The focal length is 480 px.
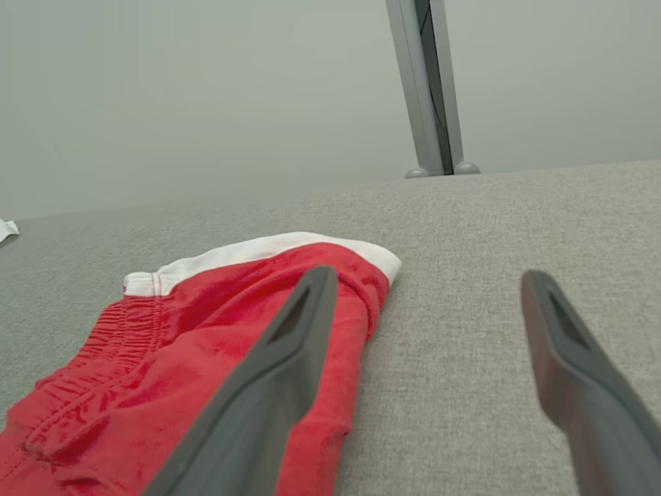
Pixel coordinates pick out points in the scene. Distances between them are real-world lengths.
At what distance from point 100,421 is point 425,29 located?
1.943 ft

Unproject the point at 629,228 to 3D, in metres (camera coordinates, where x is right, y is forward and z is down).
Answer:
(0.179, 0.254, -0.012)

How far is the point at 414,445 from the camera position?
0.596 ft

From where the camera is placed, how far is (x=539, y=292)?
0.09 meters

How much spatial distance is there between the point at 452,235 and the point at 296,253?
112mm

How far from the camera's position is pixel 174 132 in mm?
809

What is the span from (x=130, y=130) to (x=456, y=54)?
1.748 feet

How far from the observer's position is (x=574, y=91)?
1.878 ft

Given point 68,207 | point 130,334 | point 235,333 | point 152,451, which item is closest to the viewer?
point 152,451

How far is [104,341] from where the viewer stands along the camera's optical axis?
25.5 cm

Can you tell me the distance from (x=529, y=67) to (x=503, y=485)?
1.860ft

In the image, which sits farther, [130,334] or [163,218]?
[163,218]

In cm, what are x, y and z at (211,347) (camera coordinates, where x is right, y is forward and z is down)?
(-5.1, 21.9, 4.3)

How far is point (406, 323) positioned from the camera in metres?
0.24

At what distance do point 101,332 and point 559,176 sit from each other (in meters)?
0.32

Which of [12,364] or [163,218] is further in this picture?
[163,218]

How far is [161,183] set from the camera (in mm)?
875

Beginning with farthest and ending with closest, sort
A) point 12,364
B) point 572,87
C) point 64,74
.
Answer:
point 64,74 > point 572,87 > point 12,364

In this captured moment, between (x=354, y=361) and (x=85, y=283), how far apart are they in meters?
0.26

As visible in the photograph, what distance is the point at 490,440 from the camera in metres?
0.17

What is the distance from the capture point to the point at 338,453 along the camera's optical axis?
0.17 metres

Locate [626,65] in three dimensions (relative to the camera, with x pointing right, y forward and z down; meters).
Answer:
(0.370, 0.533, -0.233)

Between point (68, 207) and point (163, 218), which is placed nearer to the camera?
point (163, 218)
